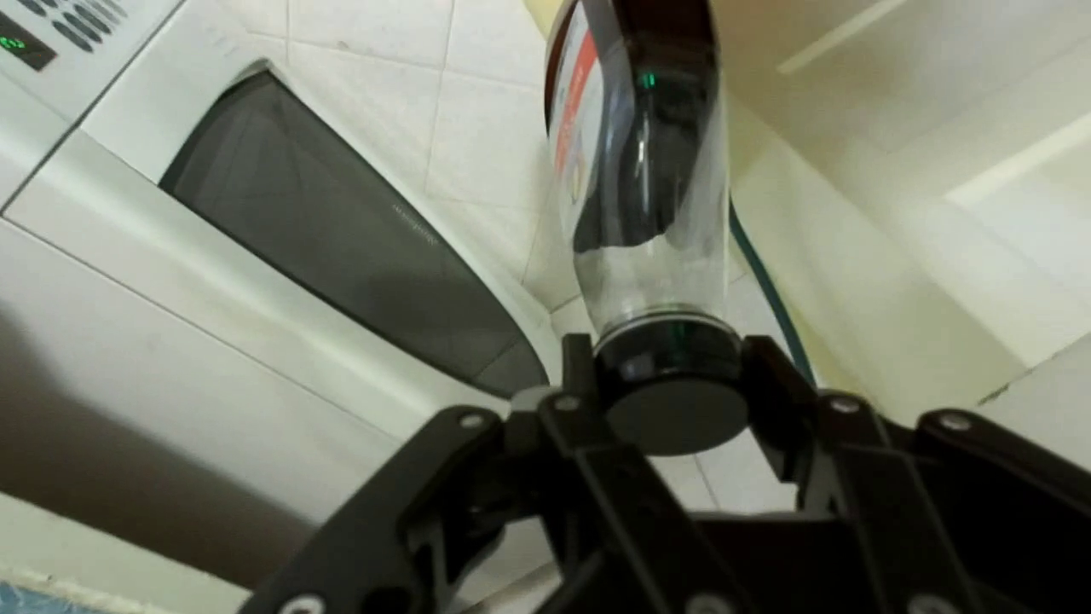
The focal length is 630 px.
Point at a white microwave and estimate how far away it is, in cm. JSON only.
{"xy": [256, 305], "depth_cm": 28.4}
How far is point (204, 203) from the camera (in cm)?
27.1
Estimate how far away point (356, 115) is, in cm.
48.0
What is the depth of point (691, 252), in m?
0.169
